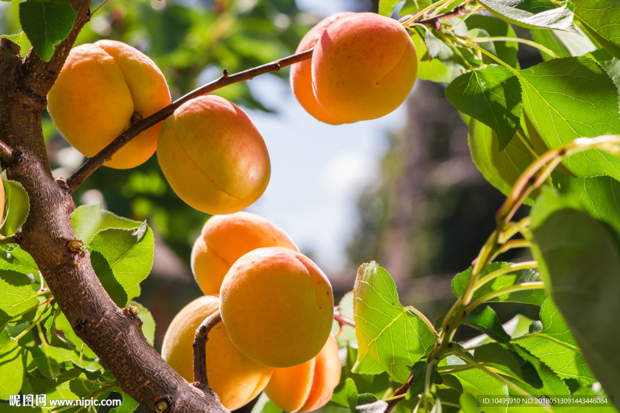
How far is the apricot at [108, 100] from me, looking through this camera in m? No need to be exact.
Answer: 0.24m
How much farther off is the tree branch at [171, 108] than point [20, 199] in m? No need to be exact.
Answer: 0.04m
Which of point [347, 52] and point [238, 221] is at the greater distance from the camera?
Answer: Point [238, 221]
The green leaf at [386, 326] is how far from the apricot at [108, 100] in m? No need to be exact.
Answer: 0.14m
